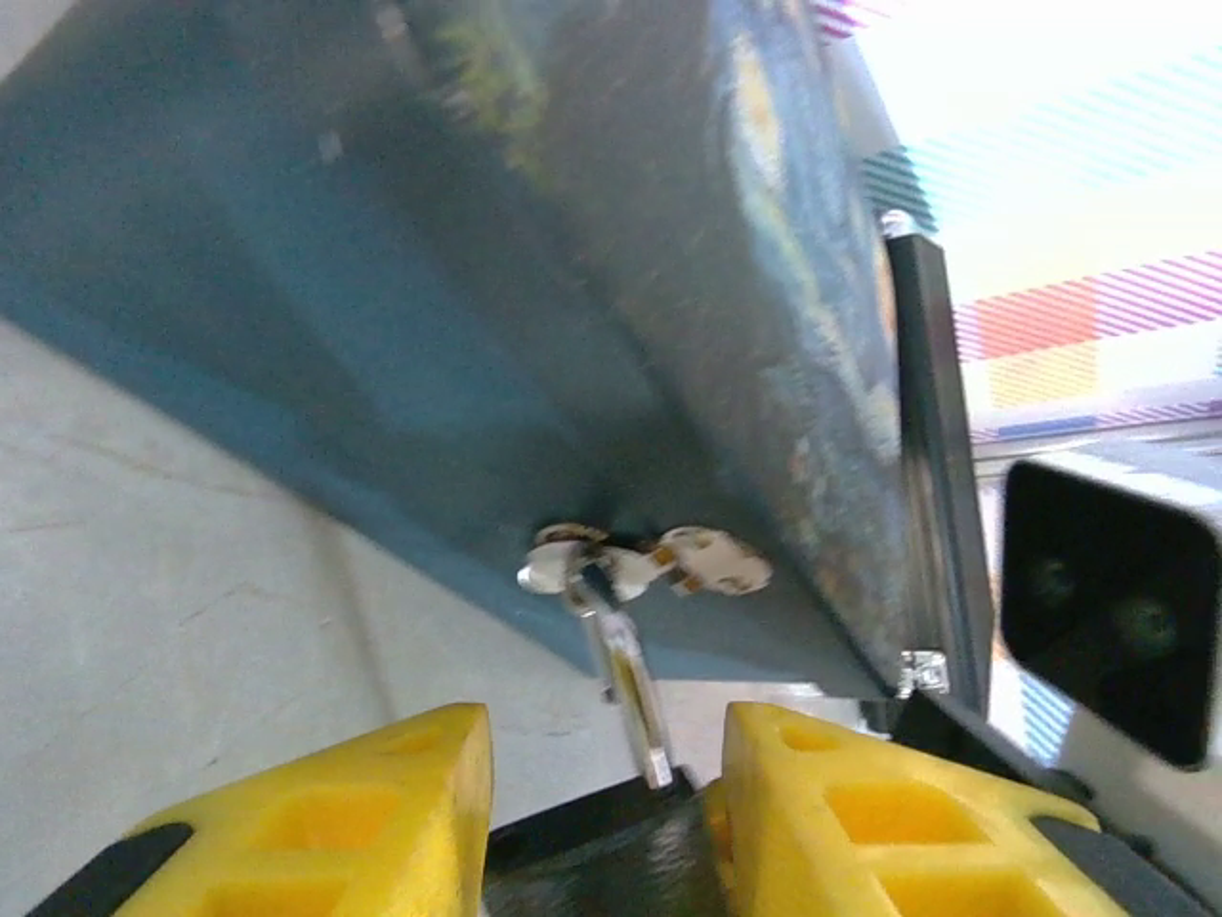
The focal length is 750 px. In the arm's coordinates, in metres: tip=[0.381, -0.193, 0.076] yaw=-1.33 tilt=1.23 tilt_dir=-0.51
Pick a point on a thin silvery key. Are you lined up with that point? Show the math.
Thin silvery key: pixel (631, 688)
Spot straight below the gripper: (295, 736)
Offset right in the image ≈ 0.011 m
Offset up in the image ≈ 0.007 m
Image right, in the arm's axes = (cos(yaw), sin(yaw)) = (cos(-1.33), sin(-1.33)) = (0.238, -0.971)
Image up, in the arm's axes = (-sin(yaw), cos(yaw)) = (0.971, 0.238)
Move = offset right × image right + offset up × image up = 0.011 × (0.238, -0.971) + 0.007 × (0.971, 0.238) = (0.009, -0.009) m
Goal = tip + move = (0.381, -0.193) + (0.009, -0.009) = (0.390, -0.202) m
Distance to move = √(0.009² + (-0.009)²) = 0.013 m
Lined up (within 0.02 m)? 0.013 < 0.02, so yes
